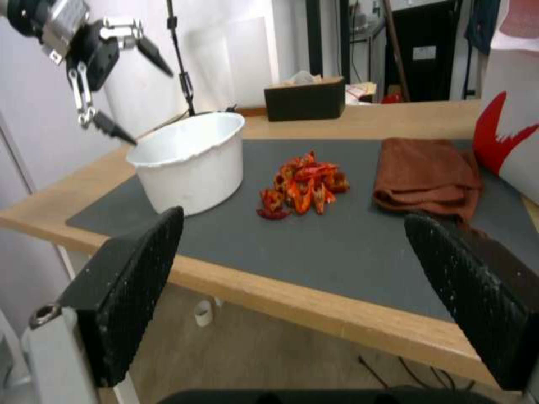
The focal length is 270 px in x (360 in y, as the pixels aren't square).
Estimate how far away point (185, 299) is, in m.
1.488
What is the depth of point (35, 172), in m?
1.019
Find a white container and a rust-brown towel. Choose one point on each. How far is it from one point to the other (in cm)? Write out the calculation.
White container: pixel (188, 163), depth ≈ 45.8 cm
Rust-brown towel: pixel (427, 175), depth ≈ 44.6 cm
Gap in the image plane ≈ 39.5 cm
Depth gap = 45.8 − 44.6 = 1.2 cm
Total distance = √(gap in the image plane² + depth gap²) = √(39.5² + 1.2²) = 39.5 cm
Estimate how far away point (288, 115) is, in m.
0.847
